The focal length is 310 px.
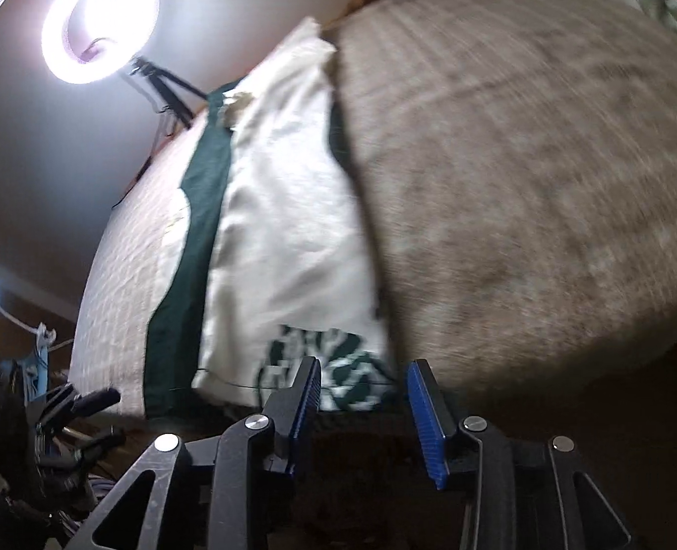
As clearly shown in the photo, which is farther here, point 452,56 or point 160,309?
point 160,309

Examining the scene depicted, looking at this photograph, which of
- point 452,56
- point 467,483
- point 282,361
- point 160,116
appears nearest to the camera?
point 467,483

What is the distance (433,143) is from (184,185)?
317 millimetres

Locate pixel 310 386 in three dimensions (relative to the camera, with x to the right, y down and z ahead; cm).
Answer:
(-1.0, 3.7, 9.9)

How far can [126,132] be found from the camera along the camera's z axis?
0.568 m

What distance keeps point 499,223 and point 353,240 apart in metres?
0.078

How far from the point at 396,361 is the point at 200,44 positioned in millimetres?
677

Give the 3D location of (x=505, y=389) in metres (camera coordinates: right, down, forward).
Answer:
(0.072, 0.050, 0.112)

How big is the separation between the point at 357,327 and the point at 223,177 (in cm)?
23.2

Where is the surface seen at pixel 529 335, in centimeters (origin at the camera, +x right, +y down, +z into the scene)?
(8.3, 2.6, 11.3)

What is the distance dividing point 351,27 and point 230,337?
1.437 feet

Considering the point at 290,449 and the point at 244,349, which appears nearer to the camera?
the point at 290,449

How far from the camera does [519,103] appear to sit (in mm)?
149

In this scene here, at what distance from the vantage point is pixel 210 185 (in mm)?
301

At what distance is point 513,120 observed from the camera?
0.148m

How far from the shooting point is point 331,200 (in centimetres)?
18.3

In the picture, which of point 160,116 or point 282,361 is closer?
point 282,361

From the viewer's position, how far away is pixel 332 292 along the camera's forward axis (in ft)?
0.509

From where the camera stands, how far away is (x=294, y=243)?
186 mm

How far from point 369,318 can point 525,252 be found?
8.3cm

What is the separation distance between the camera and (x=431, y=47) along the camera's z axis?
21.7 cm

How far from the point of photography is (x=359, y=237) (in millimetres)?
161

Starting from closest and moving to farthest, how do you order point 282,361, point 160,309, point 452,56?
point 282,361 < point 452,56 < point 160,309
